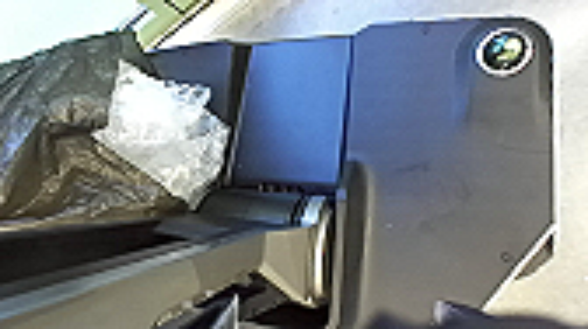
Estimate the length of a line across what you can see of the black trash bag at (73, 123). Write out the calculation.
Real span ~ 17.5 cm
Edge pixels: (58, 47), (93, 222)
Span in pixels = sqrt((93 - 58)**2 + (222 - 47)**2) = 178 px
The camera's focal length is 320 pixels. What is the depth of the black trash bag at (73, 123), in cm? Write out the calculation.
Depth = focal length * real span / span in pixels = 320 * 17.5 / 178 = 31.5 cm
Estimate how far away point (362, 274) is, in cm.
37.3
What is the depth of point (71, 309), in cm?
13.3
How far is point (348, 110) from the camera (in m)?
0.41
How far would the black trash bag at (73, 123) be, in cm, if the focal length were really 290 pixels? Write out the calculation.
Depth = focal length * real span / span in pixels = 290 * 17.5 / 178 = 28.5 cm
